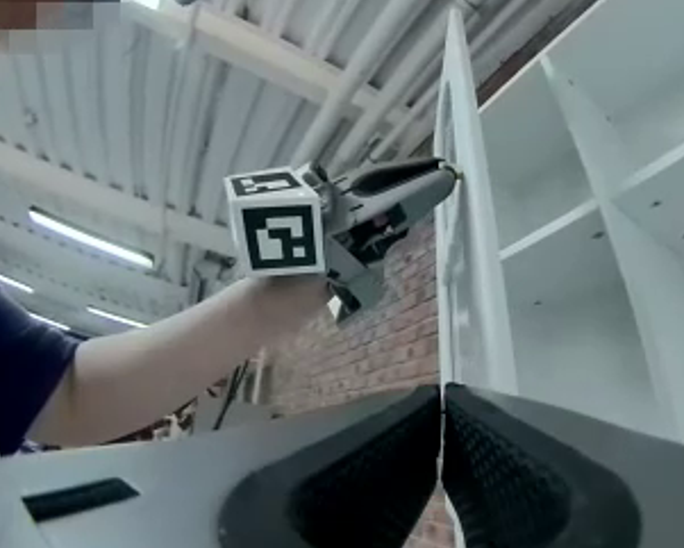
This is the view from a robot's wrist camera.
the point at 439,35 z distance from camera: 37 inches.
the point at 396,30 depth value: 38 inches.
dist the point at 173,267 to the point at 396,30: 157 inches.
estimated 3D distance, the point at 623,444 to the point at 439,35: 48 inches.
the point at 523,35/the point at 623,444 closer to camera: The point at 623,444.
